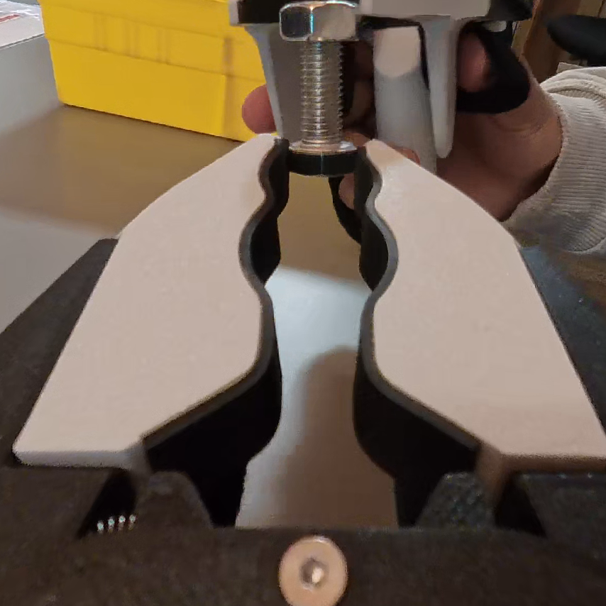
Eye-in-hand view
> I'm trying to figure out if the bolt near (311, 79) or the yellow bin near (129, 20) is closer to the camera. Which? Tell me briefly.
It's the bolt.
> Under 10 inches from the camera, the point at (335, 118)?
Yes
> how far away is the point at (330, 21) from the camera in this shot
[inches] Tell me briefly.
Looks like 4.2 inches.
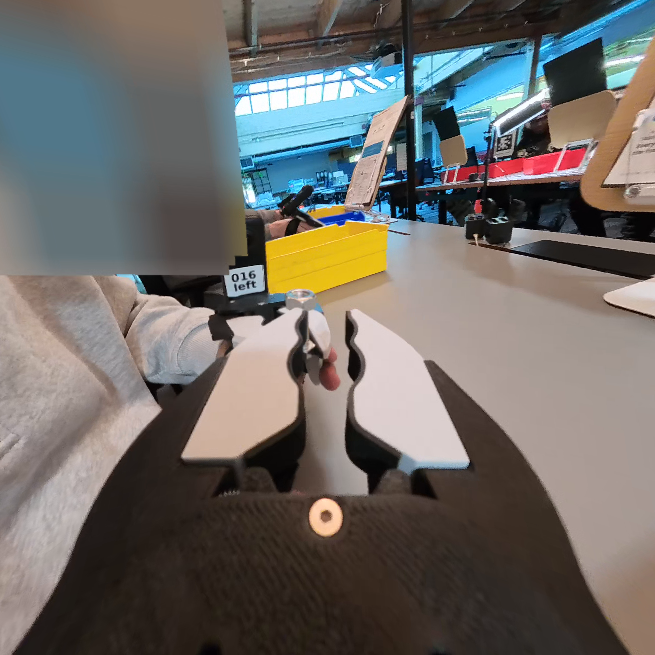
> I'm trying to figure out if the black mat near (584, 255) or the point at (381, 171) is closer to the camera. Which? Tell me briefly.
It's the black mat near (584, 255).
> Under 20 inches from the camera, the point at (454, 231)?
No
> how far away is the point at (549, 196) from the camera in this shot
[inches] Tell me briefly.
Looks like 68.9 inches.
